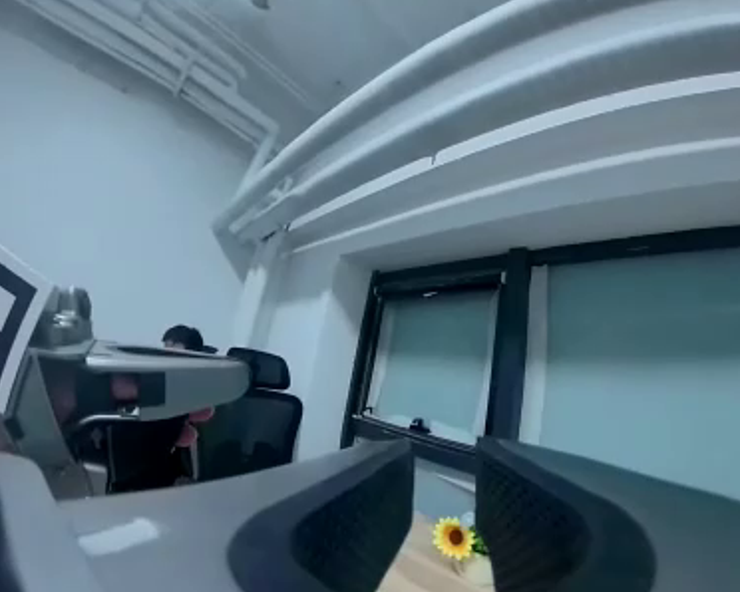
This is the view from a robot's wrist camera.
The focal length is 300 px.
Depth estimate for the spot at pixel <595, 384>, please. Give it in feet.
2.7 feet

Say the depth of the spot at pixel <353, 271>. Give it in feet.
5.7 feet

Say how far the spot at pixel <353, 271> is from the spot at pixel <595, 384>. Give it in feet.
4.4 feet

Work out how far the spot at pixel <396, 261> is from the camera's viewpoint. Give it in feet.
5.2 feet

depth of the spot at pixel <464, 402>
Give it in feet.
4.0 feet

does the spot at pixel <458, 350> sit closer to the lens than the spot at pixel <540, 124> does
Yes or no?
No

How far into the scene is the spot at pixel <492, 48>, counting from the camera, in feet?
1.8 feet

